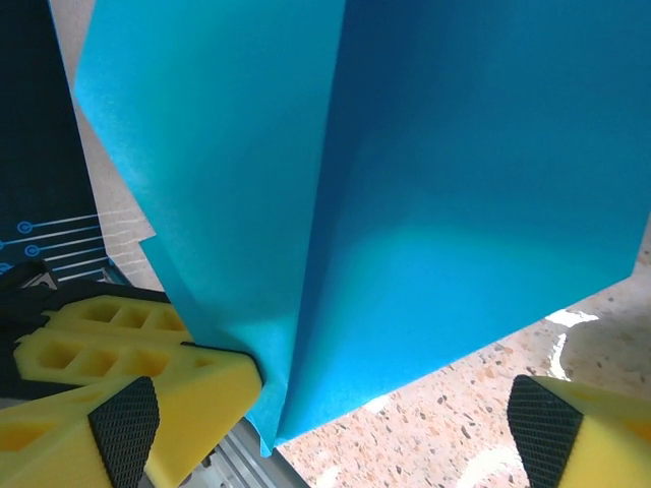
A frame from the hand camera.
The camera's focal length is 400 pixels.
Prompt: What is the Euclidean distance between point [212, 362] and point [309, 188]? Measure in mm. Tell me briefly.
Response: Close to 60 mm.

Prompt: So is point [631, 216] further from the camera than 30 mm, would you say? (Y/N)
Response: Y

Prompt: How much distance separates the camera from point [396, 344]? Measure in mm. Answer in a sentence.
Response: That's 112 mm.

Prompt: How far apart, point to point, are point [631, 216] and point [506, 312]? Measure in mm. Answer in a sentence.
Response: It comes to 34 mm.

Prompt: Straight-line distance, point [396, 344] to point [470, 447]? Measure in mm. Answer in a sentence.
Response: The distance is about 48 mm.

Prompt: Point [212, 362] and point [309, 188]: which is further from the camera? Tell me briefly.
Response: Point [212, 362].

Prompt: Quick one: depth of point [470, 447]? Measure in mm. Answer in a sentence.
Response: The depth is 127 mm.

